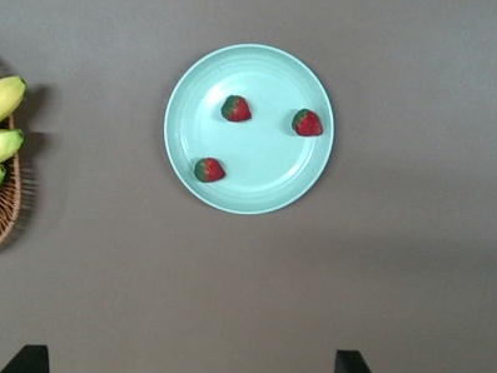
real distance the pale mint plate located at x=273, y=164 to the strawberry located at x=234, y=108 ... 8.5 cm
